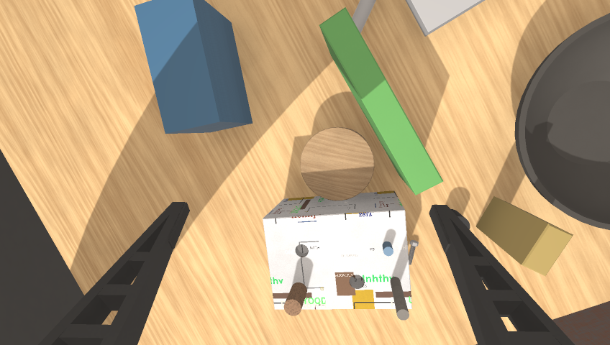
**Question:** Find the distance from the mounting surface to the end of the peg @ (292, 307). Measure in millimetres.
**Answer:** 23 millimeters

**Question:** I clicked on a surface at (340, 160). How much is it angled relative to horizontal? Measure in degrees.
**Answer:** 0 degrees

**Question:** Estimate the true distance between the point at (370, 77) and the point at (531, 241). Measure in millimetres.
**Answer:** 138 millimeters

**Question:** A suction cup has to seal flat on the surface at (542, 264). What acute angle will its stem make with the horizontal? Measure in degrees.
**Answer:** 90 degrees

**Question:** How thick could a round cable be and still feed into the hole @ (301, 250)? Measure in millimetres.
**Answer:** 10 millimeters

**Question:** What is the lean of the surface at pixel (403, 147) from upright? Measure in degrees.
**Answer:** 90 degrees

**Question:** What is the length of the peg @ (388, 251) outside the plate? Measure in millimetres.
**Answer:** 10 millimeters

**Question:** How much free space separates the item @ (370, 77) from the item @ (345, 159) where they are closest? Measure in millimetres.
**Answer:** 9 millimeters

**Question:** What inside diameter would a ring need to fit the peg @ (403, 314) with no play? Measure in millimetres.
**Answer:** 7 millimeters

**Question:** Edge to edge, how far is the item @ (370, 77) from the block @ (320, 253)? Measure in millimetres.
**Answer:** 13 millimeters

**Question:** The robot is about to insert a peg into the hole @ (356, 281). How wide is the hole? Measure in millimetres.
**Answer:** 11 millimeters

